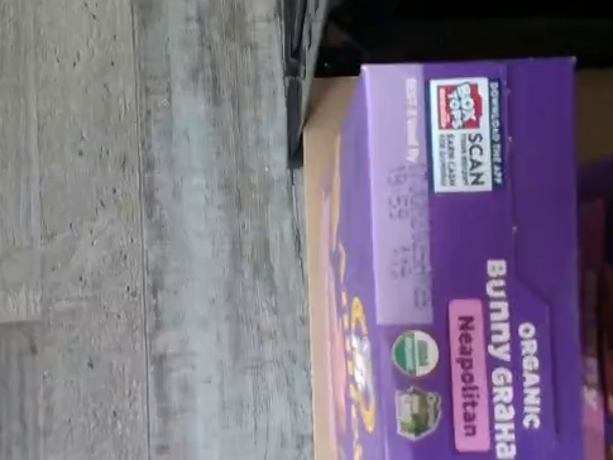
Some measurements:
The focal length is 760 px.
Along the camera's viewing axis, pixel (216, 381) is 42.7 cm out.
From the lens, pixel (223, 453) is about 42.4 cm away.
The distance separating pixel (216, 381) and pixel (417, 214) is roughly 28.7 cm.
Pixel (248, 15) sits 45.1 cm from the camera.
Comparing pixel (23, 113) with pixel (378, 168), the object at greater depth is pixel (23, 113).
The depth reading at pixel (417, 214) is 16.5 cm.
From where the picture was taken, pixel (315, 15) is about 25.2 cm away.
